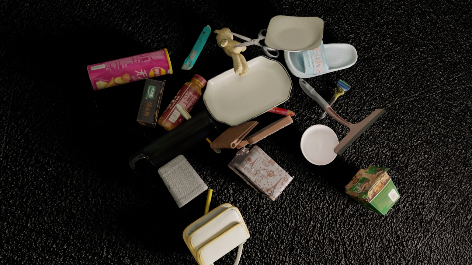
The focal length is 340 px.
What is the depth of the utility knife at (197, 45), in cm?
98.3
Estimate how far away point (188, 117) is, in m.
0.921
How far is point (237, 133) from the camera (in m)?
0.916
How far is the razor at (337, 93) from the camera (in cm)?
104.9
